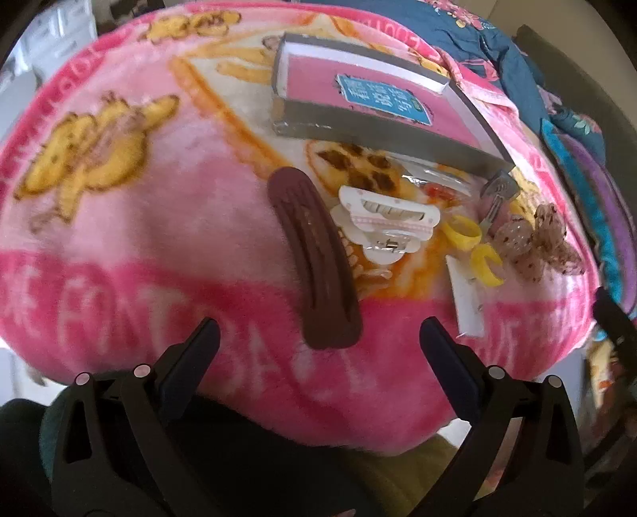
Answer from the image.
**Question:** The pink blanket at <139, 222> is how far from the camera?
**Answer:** Approximately 5.0 inches.

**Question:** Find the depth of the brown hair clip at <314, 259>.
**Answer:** Approximately 5.5 inches.

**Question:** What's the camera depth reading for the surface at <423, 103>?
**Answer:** Approximately 11.4 inches.

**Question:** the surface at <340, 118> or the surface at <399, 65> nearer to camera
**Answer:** The surface at <340, 118>.

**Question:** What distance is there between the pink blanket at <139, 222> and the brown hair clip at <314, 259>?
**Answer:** Approximately 4.6 inches.

